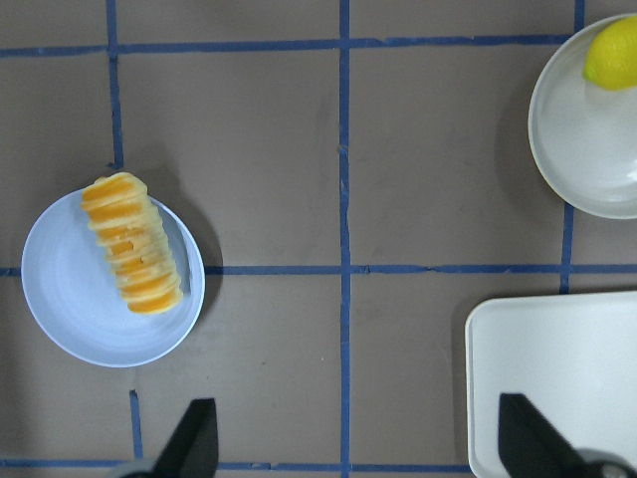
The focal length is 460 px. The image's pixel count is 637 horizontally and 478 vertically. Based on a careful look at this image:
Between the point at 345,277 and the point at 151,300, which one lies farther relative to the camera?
the point at 345,277

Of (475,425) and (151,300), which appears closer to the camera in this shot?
(151,300)

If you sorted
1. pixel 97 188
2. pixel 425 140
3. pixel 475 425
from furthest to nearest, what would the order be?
pixel 475 425 > pixel 425 140 > pixel 97 188

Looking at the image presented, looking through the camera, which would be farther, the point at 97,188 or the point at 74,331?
the point at 74,331

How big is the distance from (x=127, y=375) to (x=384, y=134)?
39.4cm

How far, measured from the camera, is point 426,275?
1.635ft

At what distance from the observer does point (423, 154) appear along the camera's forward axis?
18.92 inches

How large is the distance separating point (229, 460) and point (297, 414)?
0.325 feet

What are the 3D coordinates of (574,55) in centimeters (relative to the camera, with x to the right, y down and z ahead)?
(24.8, -18.0, 44.7)

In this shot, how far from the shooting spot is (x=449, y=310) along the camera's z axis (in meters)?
0.50

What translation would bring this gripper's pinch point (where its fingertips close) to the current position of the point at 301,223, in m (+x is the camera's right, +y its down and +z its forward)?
(-0.032, -0.076, 0.335)

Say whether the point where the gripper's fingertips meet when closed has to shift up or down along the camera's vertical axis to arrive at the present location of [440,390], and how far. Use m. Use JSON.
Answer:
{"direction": "down", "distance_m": 0.110}

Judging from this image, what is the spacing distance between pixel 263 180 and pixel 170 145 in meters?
0.10

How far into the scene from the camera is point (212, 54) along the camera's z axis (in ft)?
1.56

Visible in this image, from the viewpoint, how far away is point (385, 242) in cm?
49.5

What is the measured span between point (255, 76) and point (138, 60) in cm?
12.2

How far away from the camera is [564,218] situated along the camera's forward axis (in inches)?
19.11

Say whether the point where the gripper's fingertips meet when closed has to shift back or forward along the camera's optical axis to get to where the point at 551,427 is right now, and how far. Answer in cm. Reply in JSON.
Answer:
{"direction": "back", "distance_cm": 3.7}

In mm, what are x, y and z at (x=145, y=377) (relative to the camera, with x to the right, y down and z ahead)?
(-199, 157, 528)

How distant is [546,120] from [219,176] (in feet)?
1.12

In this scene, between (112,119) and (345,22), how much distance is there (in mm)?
263

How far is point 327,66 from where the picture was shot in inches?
18.56

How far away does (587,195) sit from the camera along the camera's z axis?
18.47 inches

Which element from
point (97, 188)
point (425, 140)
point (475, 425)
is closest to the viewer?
point (97, 188)

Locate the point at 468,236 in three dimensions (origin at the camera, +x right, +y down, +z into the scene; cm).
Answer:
(15.8, -0.4, 49.1)

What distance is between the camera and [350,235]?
495 mm

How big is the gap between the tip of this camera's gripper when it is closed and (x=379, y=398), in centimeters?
38.4
